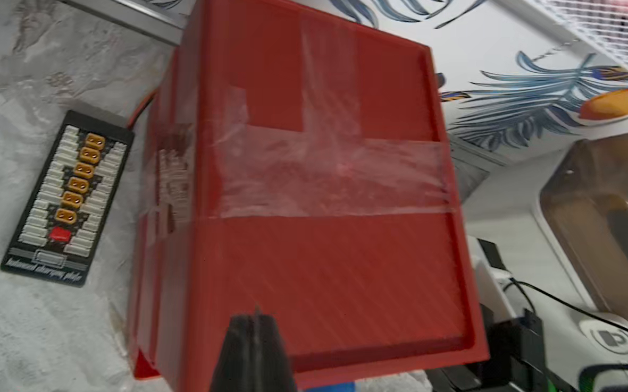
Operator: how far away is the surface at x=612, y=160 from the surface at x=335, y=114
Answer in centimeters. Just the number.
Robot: 44.2
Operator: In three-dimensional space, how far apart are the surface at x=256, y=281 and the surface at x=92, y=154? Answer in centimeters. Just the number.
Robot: 24.4
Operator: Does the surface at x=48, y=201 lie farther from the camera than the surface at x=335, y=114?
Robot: Yes.
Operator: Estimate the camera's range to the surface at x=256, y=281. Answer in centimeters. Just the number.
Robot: 18.0
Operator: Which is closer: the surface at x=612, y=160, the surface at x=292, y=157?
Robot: surface at x=292, y=157
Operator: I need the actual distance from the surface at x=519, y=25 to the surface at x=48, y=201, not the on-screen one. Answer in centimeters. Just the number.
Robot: 52.7
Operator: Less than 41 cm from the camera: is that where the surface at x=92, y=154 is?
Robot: Yes.
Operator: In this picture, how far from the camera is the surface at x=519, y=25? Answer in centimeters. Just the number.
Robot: 42.9
